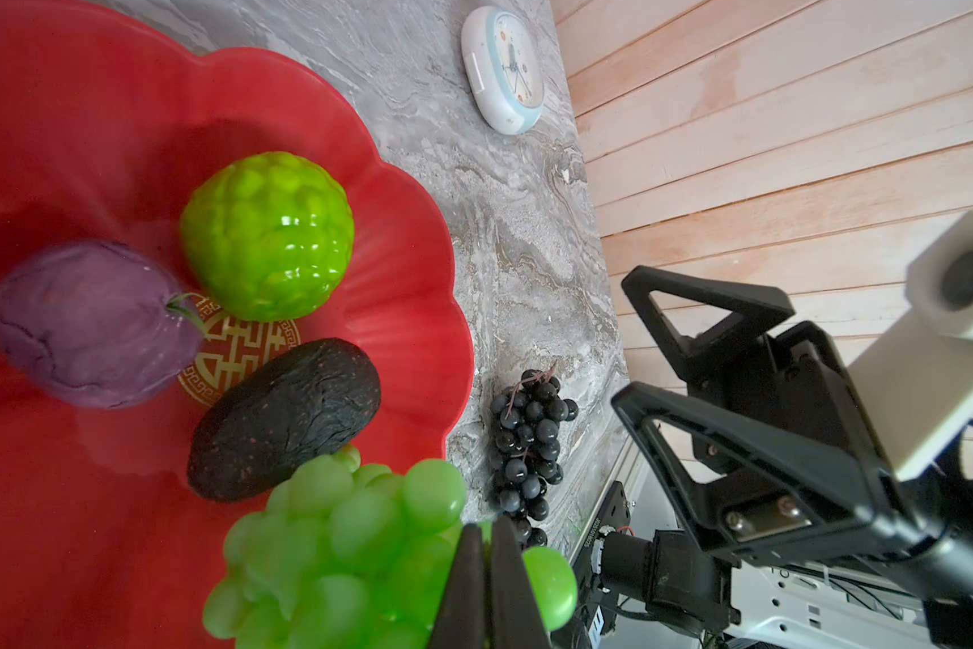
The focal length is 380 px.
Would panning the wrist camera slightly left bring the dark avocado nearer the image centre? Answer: Yes
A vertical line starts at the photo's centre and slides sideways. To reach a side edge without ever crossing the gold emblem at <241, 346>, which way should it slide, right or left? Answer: Right
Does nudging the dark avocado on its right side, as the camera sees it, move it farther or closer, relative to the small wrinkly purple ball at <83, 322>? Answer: Closer
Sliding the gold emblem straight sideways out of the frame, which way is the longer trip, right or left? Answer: Right
